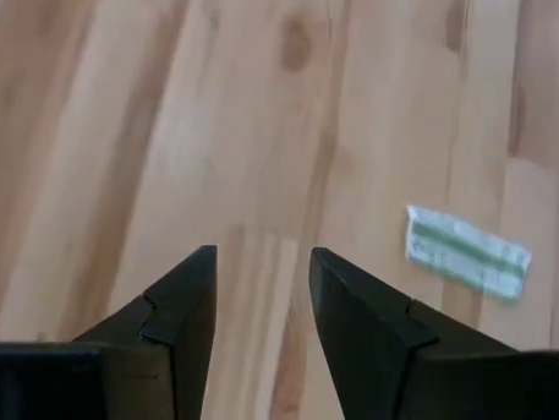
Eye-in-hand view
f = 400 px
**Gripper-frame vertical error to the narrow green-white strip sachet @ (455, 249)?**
5.2 centimeters down

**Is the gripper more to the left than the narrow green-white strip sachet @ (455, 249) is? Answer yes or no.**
yes

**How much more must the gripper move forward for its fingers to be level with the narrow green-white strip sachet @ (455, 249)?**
11.8 centimeters

